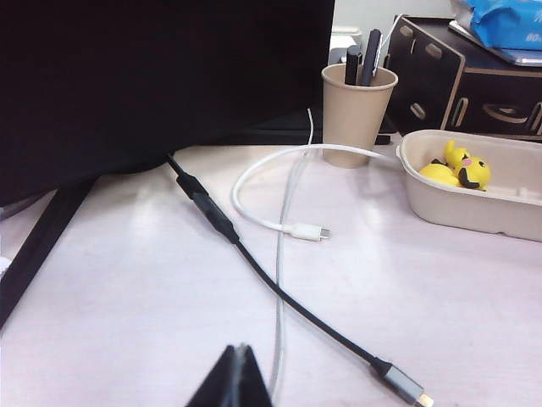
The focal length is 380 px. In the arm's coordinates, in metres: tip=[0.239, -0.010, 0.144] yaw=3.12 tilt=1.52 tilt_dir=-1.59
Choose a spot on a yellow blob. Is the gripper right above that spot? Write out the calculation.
Yellow blob: pixel (439, 175)
Going straight down, the gripper lands: below the picture
Error right in the picture ~ 0.149 m
Error up in the picture ~ 0.239 m
Picture right, in the arm's axes = (cos(yaw), sin(yaw)) = (cos(3.12), sin(3.12)) = (-1.000, 0.022)
Picture up, in the arm's axes = (-sin(yaw), cos(yaw)) = (-0.022, -1.000)
Move = error right * picture right + error up * picture up = 0.149 * (-1.000, 0.022) + 0.239 * (-0.022, -1.000) = (-0.154, -0.236) m
Target = tip + move = (0.239, -0.010) + (-0.154, -0.236) = (0.085, -0.246) m
Distance to move = sqrt((-0.154)**2 + (-0.236)**2) = 0.282 m
Lined up (within 0.02 m)? 0.282 >= 0.02, so no
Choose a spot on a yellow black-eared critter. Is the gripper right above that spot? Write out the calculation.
Yellow black-eared critter: pixel (468, 168)
Going straight down, the gripper lands: below the picture
Error right in the picture ~ 0.173 m
Error up in the picture ~ 0.242 m
Picture right, in the arm's axes = (cos(yaw), sin(yaw)) = (cos(3.12), sin(3.12)) = (-1.000, 0.022)
Picture up, in the arm's axes = (-sin(yaw), cos(yaw)) = (-0.022, -1.000)
Move = error right * picture right + error up * picture up = 0.173 * (-1.000, 0.022) + 0.242 * (-0.022, -1.000) = (-0.178, -0.238) m
Target = tip + move = (0.239, -0.010) + (-0.178, -0.238) = (0.061, -0.248) m
Distance to move = sqrt((-0.178)**2 + (-0.238)**2) = 0.297 m
Lined up (within 0.02 m)? 0.297 >= 0.02, so no
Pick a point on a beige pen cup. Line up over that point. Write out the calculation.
Beige pen cup: pixel (356, 102)
Going straight down, the gripper lands: below the picture
Error right in the picture ~ 0.081 m
Error up in the picture ~ 0.299 m
Picture right, in the arm's axes = (cos(yaw), sin(yaw)) = (cos(3.12), sin(3.12)) = (-1.000, 0.022)
Picture up, in the arm's axes = (-sin(yaw), cos(yaw)) = (-0.022, -1.000)
Move = error right * picture right + error up * picture up = 0.081 * (-1.000, 0.022) + 0.299 * (-0.022, -1.000) = (-0.088, -0.297) m
Target = tip + move = (0.239, -0.010) + (-0.088, -0.297) = (0.151, -0.307) m
Distance to move = sqrt((-0.088)**2 + (-0.297)**2) = 0.310 m
Lined up to begin with (within 0.02 m)? 0.310 >= 0.02, so no
